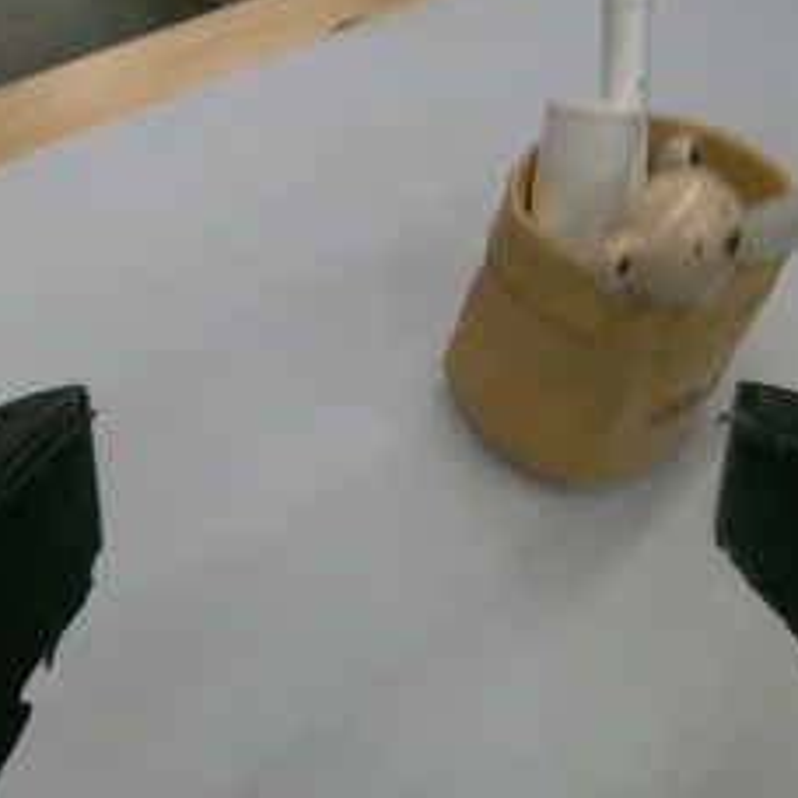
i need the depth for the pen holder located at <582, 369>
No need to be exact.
19 cm.
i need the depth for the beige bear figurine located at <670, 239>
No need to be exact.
15 cm.
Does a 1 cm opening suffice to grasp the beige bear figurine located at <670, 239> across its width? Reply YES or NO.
NO.
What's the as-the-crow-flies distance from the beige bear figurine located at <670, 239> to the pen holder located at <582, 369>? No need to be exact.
5 cm.
